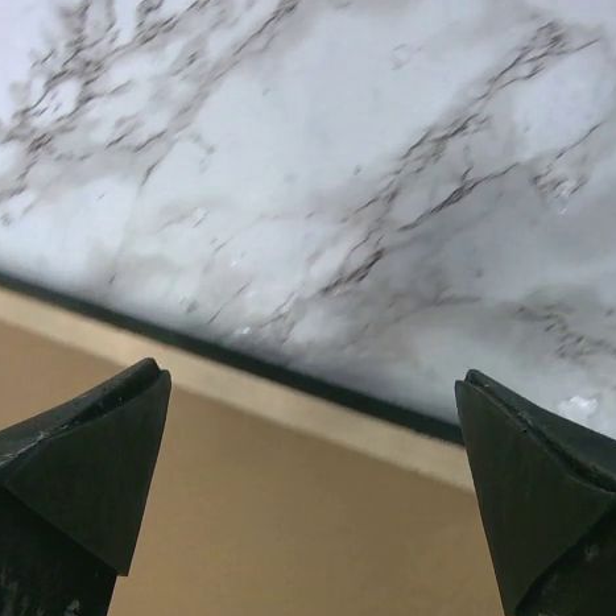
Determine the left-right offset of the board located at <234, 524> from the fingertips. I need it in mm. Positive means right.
-39

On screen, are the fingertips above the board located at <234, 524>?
yes

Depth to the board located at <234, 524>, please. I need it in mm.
241

